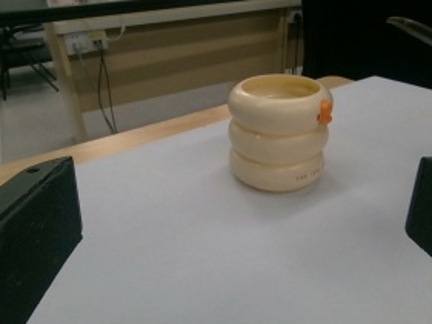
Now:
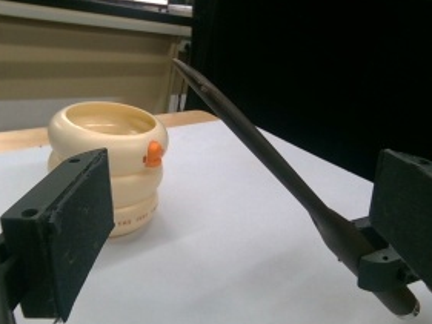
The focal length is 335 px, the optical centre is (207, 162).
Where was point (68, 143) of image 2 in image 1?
[250, 112]
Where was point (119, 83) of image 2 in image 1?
[233, 67]
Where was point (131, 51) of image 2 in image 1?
[242, 33]
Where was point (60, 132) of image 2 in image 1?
[241, 104]
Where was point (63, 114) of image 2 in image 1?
[239, 89]
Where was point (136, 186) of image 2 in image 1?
[308, 144]
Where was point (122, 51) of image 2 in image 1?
[233, 35]
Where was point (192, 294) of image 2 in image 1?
[378, 235]
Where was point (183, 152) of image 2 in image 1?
hidden
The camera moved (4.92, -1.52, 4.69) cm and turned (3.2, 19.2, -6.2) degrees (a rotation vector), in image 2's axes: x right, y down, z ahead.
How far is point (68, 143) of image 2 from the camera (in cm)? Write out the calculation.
Match in image 1: (250, 112)
Lens distortion: small
With the camera's turn undone = (250, 112) rotated by (-3.2, -19.2, 6.2) degrees = (141, 129)
Parallax in x = 141 - 68 = 73 px
Pixels from centre = 141 - 207 = -66 px
Depth = (focal length * move right - pixels from centre * move ahead) / parallax = (335 * 4.92 - (-66) * 4.69) / 73 = (1648.2 - (-309.54)) / 73 = 1957.74 / 73 = 26.8 cm
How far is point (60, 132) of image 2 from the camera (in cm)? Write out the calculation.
Match in image 1: (241, 104)
Lens distortion: small
With the camera's turn undone = (241, 104) rotated by (-3.2, -19.2, 6.2) degrees = (133, 120)
Parallax in x = 133 - 60 = 73 px
Pixels from centre = 133 - 207 = -74 px
Depth = (focal length * move right - pixels from centre * move ahead) / parallax = (335 * 4.92 - (-74) * 4.69) / 73 = (1648.2 - (-347.06)) / 73 = 1995.26 / 73 = 27.3 cm
